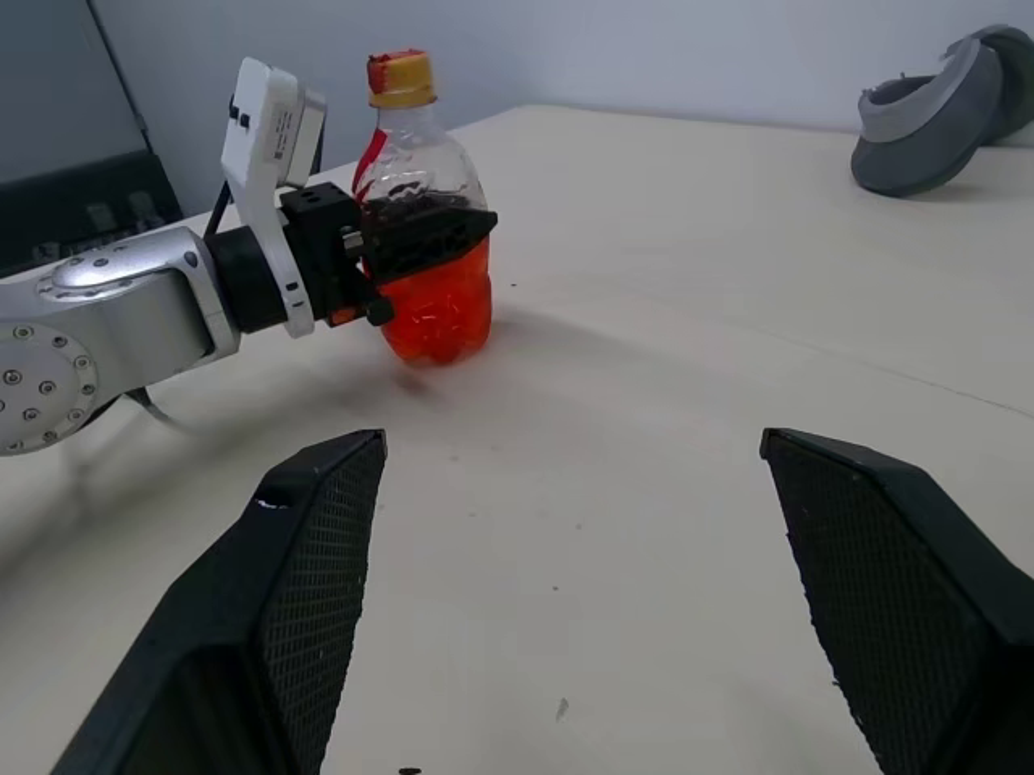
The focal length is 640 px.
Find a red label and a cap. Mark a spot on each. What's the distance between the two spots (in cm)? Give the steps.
Red label: pixel (378, 138), depth ≈ 30.6 cm
Cap: pixel (399, 76), depth ≈ 28.4 cm
Gap across the image ≈ 2.4 cm
Depth gap = 30.6 - 28.4 = 2.2 cm
Straight-line distance = √(gap across the image² + depth gap²) = √(2.4² + 2.2²) = 3.3 cm
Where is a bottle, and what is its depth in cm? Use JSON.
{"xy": [411, 162], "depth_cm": 30.3}
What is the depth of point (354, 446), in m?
0.093
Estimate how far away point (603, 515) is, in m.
0.258
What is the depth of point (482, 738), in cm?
19.0
